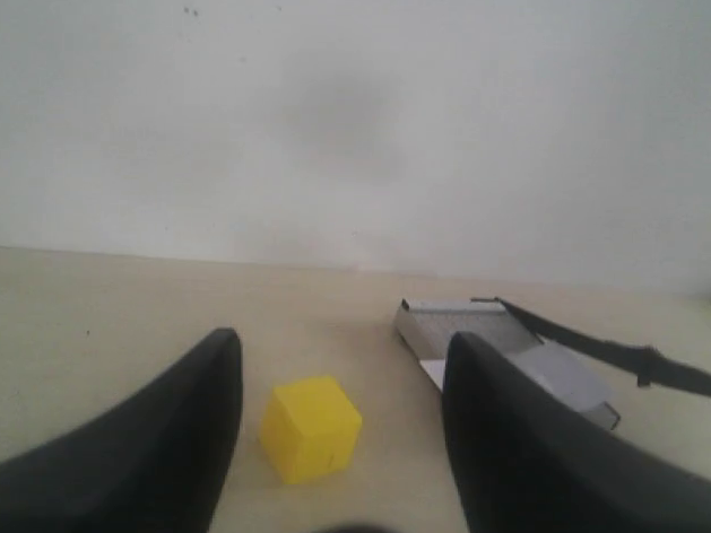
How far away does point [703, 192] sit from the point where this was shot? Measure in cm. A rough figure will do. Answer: Point [703, 192] has a depth from the camera of 103 cm.
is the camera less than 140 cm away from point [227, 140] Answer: yes
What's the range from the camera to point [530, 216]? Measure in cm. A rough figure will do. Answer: Looking through the camera, point [530, 216] is about 92 cm away.
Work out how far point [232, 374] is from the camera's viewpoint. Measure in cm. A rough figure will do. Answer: In this image, the depth of point [232, 374] is roughly 11 cm.
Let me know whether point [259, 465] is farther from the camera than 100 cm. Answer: no
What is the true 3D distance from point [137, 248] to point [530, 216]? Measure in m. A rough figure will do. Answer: Straight-line distance, point [137, 248] to point [530, 216]: 0.62 m.
